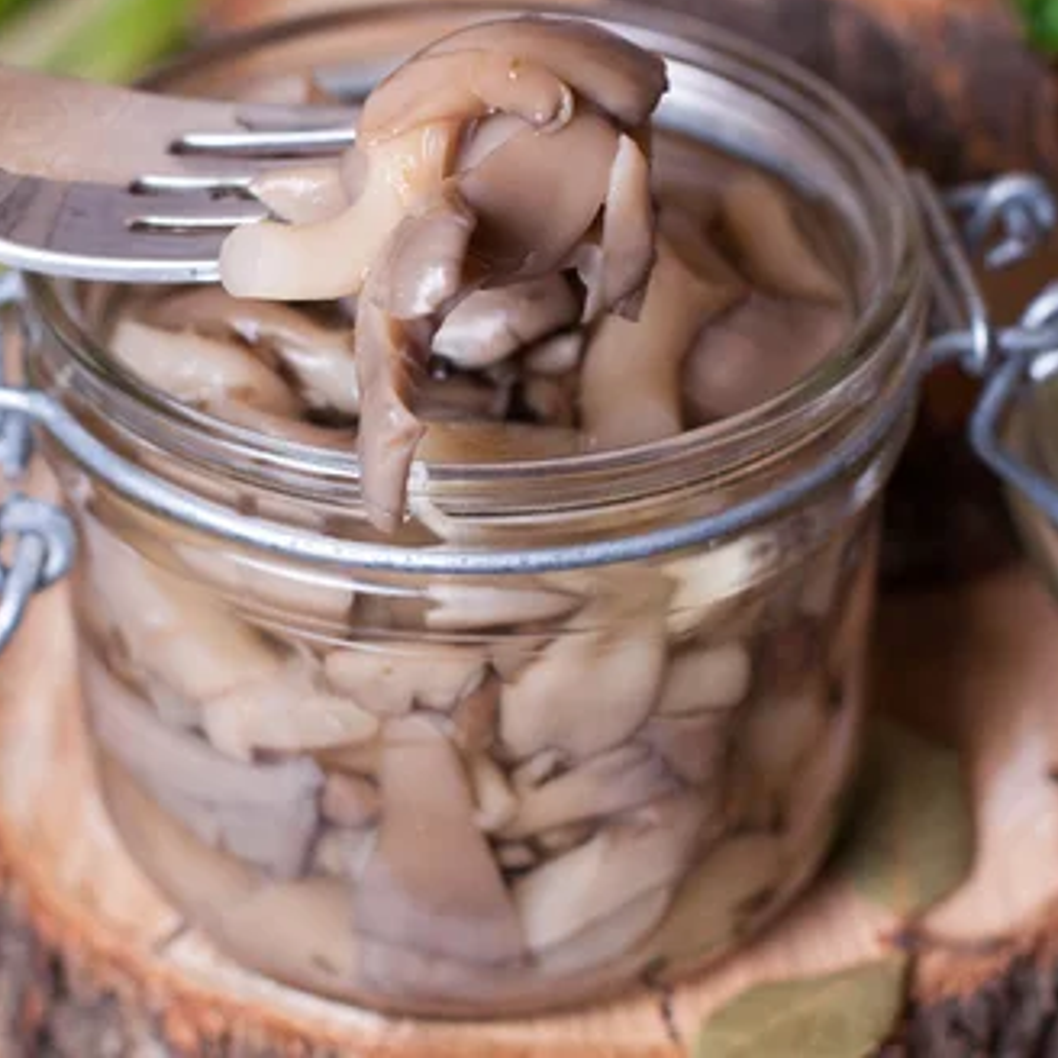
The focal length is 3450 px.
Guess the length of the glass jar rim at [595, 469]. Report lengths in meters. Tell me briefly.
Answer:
Roughly 0.086 m.
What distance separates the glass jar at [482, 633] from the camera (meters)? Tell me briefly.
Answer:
Somewhere near 0.337 m.
